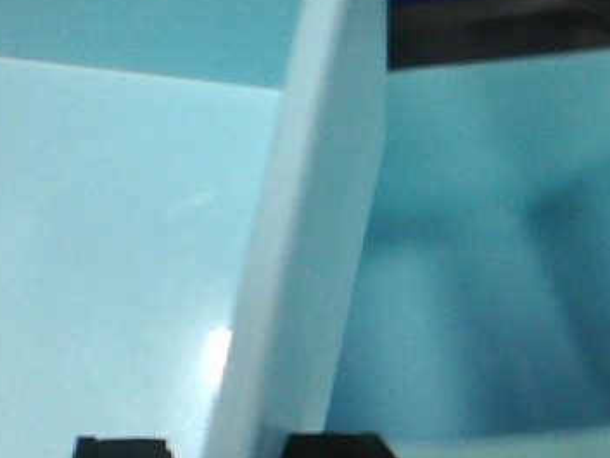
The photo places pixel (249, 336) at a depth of 11.1 cm.
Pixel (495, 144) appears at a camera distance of 46.8 cm.
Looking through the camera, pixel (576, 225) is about 50.9 cm away.
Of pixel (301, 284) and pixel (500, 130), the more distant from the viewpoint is pixel (500, 130).
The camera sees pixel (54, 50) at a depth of 22.5 cm.
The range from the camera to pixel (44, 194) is 21.4 cm.
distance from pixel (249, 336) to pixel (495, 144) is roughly 37.7 cm
